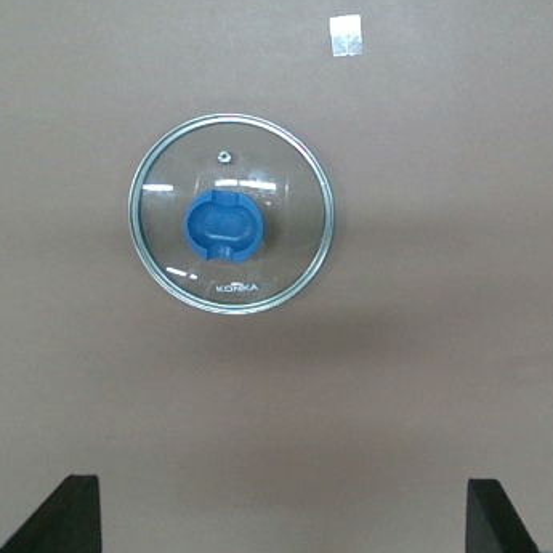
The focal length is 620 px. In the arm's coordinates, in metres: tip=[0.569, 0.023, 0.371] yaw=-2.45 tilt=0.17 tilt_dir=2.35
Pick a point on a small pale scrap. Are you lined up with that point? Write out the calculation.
Small pale scrap: pixel (347, 31)
Going straight down, the gripper lands at: (306, 214)
Gap right in the picture ≈ 0.037 m
Gap up in the picture ≈ 0.148 m
Picture right, in the arm's axes = (cos(yaw), sin(yaw)) = (cos(-2.45), sin(-2.45)) = (-0.770, -0.638)
Picture up, in the arm's axes = (-sin(yaw), cos(yaw)) = (0.638, -0.770)
Move = gap right × picture right + gap up × picture up = 0.037 × (-0.770, -0.638) + 0.148 × (0.638, -0.770) = (0.066, -0.138) m
Target = tip + move = (0.569, 0.023) + (0.066, -0.138) = (0.635, -0.115) m
Distance to move = √(0.066² + (-0.138)²) = 0.153 m
Lined up (within 0.02 m)? 0.153 ≥ 0.02, so no
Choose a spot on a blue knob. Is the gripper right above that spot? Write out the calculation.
Blue knob: pixel (222, 220)
Going straight down, the gripper lands at: (306, 214)
Gap right in the picture ≈ -0.063 m
Gap up in the picture ≈ 0.008 m
Picture right, in the arm's axes = (cos(yaw), sin(yaw)) = (cos(-2.45), sin(-2.45)) = (-0.770, -0.638)
Picture up, in the arm's axes = (-sin(yaw), cos(yaw)) = (0.638, -0.770)
Move = gap right × picture right + gap up × picture up = -0.063 × (-0.770, -0.638) + 0.008 × (0.638, -0.770) = (0.054, 0.034) m
Target = tip + move = (0.569, 0.023) + (0.054, 0.034) = (0.623, 0.057) m
Distance to move = √(0.054² + 0.034²) = 0.064 m
Lined up (within 0.02 m)? 0.064 ≥ 0.02, so no
